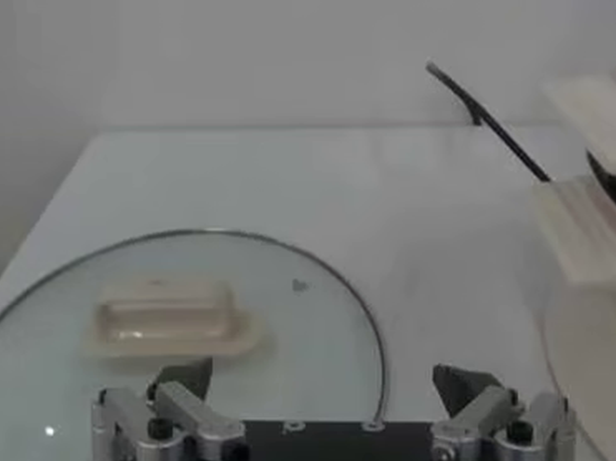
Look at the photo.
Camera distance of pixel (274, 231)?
about 47.1 centimeters

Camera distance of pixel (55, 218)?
about 48.8 centimeters

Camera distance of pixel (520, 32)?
about 58.5 centimeters

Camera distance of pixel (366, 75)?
about 60.2 centimeters

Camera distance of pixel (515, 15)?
about 57.5 centimeters

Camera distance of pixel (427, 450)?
about 14.8 centimeters

